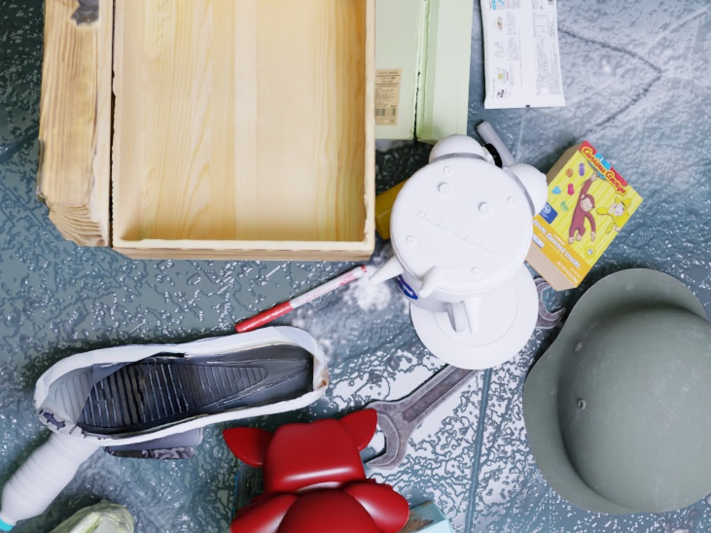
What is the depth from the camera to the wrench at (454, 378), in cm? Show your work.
Opposite edges: (364, 464), (543, 304)
Physical size parallel to the image plane ~ 25.1 cm
Size in pixels = sqrt((543 - 364)**2 + (464 - 304)**2) = 240 px
Focal length ~ 890 px
Depth = focal length * physical size / size in pixels = 890 * 25.1 / 240 = 93.1 cm
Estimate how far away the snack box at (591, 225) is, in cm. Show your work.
Opposite edges: (612, 165), (534, 269)
Physical size parallel to the image plane ~ 13.4 cm
Size in pixels = sqrt((612 - 534)**2 + (269 - 165)**2) = 130 px
Depth = focal length * physical size / size in pixels = 890 * 13.4 / 130 = 91.7 cm
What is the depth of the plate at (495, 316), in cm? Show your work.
Opposite edges: (417, 336), (537, 294)
Physical size parallel to the image plane ~ 13.2 cm
Size in pixels = sqrt((537 - 417)**2 + (336 - 294)**2) = 127 px
Depth = focal length * physical size / size in pixels = 890 * 13.2 / 127 = 92.5 cm
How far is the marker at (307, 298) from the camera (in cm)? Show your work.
Opposite edges: (235, 331), (368, 268)
Physical size parallel to the image plane ~ 14.7 cm
Size in pixels = sqrt((368 - 235)**2 + (331 - 268)**2) = 147 px
Depth = focal length * physical size / size in pixels = 890 * 14.7 / 147 = 89.0 cm
